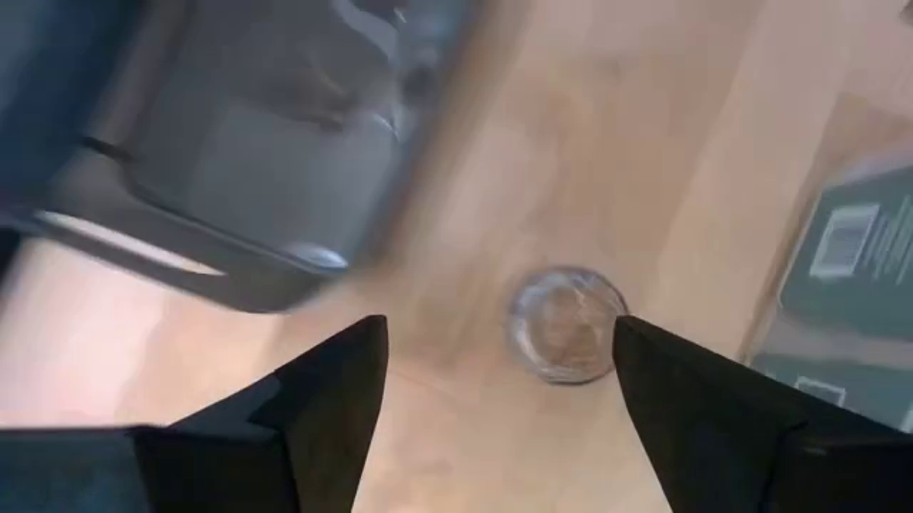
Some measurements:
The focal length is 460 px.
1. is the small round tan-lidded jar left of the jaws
No
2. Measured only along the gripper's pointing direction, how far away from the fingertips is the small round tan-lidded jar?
The small round tan-lidded jar is 8.3 centimetres ahead.
